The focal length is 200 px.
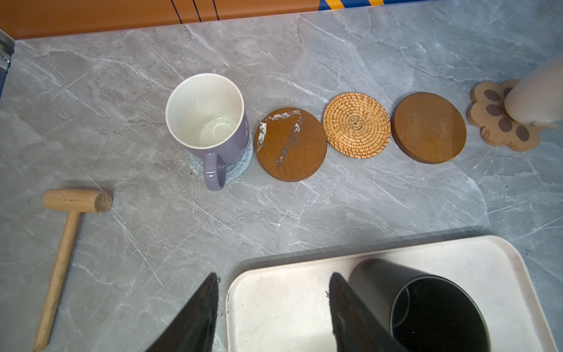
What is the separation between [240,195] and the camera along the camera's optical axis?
11.31 inches

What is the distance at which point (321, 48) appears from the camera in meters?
0.35

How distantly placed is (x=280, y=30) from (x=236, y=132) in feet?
0.85

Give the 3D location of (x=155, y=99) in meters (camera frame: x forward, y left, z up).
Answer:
(0.326, 0.198, 0.114)

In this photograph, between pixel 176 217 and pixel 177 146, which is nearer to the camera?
pixel 176 217

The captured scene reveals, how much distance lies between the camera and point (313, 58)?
34.8cm

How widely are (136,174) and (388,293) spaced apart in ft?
1.14

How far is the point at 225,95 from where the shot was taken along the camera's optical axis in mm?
248

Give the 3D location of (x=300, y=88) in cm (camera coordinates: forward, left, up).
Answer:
(33.2, -4.1, 13.3)

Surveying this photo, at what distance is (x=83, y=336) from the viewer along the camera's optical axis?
0.24 m

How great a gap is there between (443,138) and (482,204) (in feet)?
0.34

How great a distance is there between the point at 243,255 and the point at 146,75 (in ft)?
1.06

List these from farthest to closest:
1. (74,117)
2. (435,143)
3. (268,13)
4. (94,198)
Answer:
1. (268,13)
2. (74,117)
3. (435,143)
4. (94,198)

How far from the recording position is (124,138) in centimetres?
30.9

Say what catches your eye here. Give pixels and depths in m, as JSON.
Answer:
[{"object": "lavender mug", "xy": [210, 122], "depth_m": 0.302}, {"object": "paw coaster", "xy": [499, 122], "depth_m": 0.309}, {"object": "grey coaster", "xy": [240, 165], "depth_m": 0.292}, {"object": "table", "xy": [335, 207], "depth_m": 0.283}]

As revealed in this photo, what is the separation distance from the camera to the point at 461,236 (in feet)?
0.90

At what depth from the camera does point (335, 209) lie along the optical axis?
0.928 ft
